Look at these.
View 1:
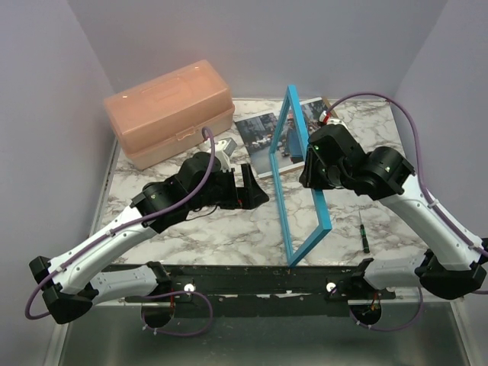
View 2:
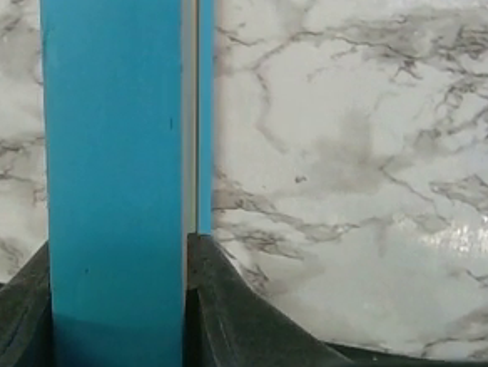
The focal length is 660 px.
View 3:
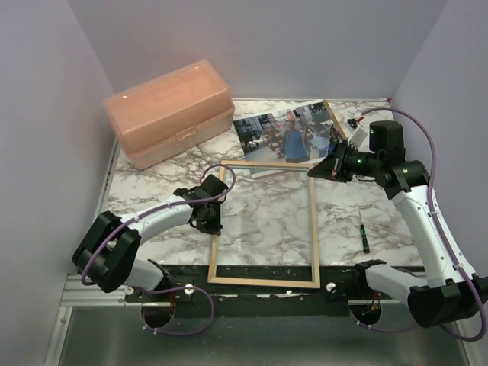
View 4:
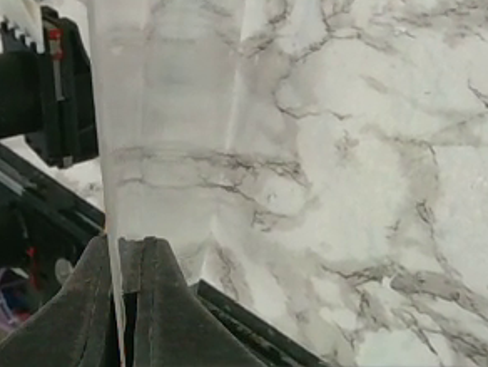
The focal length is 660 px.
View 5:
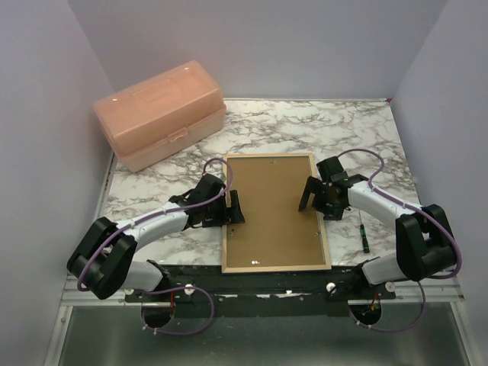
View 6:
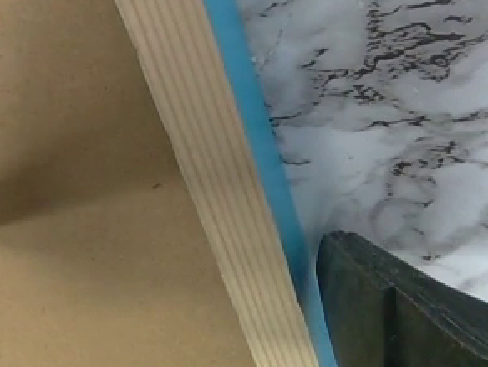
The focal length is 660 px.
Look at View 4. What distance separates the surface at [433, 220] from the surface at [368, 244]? Looks like 2 inches.
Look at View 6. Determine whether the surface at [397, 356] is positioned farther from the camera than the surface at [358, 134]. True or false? False
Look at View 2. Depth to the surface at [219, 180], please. Close to 17 inches.
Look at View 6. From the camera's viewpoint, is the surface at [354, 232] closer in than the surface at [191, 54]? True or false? False
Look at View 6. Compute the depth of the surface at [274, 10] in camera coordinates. That's 5 inches.
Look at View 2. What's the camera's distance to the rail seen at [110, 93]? Maybe 3 inches.
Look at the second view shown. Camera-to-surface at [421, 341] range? Maybe 18 inches.
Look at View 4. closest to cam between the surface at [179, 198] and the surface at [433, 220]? The surface at [433, 220], it seems.
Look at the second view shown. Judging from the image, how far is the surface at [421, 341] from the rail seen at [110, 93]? My estimate is 16 inches.
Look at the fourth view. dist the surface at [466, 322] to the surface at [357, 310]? Roughly 3 inches in a straight line.
